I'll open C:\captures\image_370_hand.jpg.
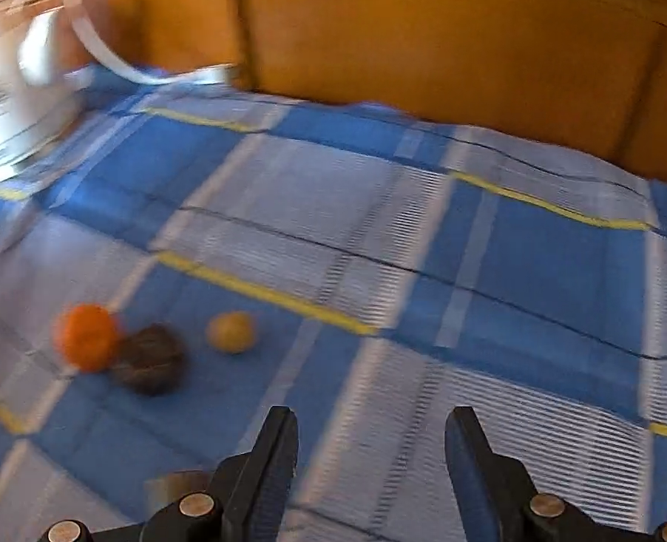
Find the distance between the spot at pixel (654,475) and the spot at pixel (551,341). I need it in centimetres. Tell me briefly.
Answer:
About 10.5 cm.
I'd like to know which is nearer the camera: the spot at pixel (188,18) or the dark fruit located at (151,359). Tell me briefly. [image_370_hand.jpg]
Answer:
The dark fruit located at (151,359), it seems.
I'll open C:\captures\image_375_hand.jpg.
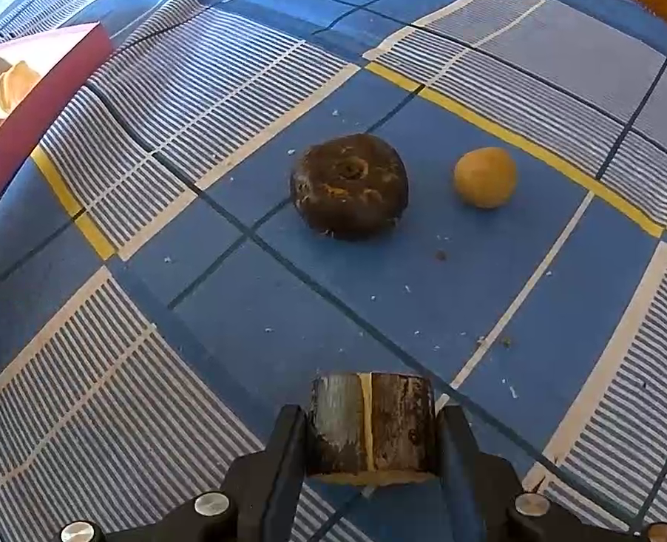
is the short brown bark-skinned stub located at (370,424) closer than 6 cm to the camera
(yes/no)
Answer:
no
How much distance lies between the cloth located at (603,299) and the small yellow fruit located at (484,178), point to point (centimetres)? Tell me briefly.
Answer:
Approximately 6.3 cm.
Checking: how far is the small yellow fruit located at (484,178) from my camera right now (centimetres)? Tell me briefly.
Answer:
16.1 cm or so.
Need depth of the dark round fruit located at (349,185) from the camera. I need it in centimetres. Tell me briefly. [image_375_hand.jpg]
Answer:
Somewhere near 15.5 cm.
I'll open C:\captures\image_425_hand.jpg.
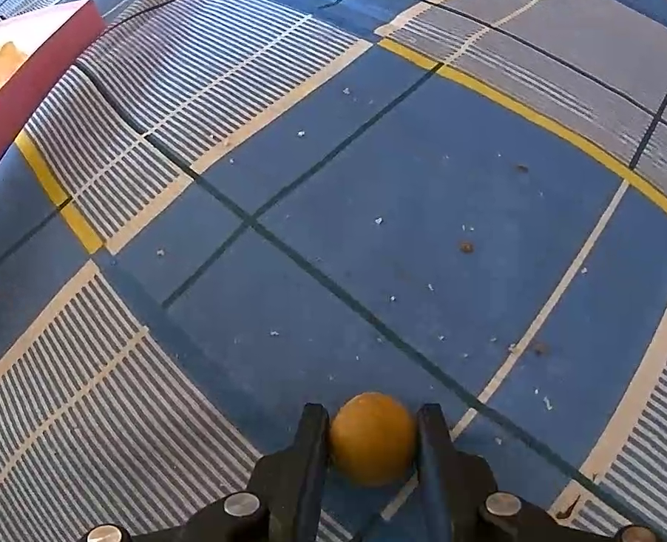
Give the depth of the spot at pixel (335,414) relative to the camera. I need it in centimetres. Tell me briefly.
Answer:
I'd estimate 11.3 cm.
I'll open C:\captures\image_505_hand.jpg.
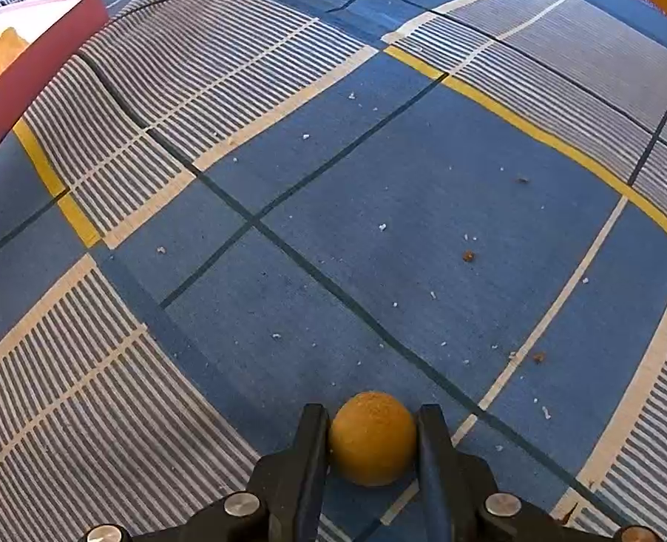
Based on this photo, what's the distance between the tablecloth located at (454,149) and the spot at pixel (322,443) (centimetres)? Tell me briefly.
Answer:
My estimate is 12.3 cm.
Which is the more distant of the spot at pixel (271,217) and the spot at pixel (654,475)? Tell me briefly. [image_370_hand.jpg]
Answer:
It would be the spot at pixel (271,217).
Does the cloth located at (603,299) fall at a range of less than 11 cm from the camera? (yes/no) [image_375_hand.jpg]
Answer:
no
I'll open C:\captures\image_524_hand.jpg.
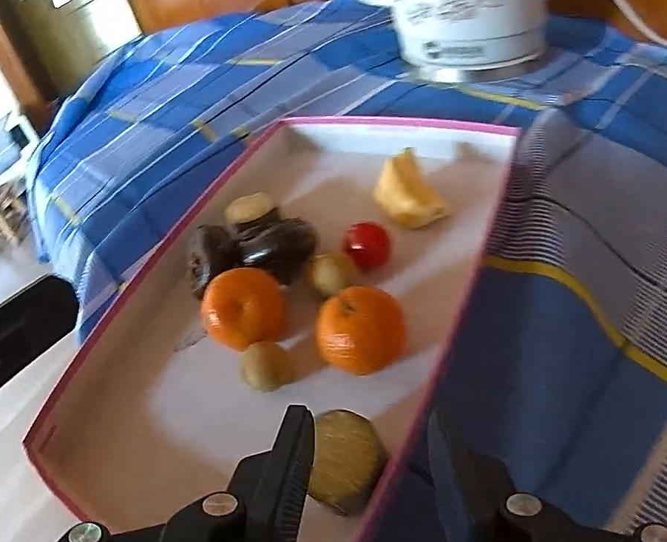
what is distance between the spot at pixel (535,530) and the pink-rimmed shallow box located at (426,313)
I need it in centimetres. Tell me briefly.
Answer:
My estimate is 15.9 cm.
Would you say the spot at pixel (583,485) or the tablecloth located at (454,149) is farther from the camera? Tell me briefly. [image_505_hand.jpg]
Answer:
Farther: the tablecloth located at (454,149)
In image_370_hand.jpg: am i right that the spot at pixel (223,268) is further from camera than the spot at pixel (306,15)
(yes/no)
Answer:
no
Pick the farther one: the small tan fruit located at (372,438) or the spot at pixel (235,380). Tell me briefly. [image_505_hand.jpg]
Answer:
The spot at pixel (235,380) sits farther back.
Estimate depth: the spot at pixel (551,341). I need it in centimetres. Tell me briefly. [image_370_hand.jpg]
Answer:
The depth is 25.0 cm.
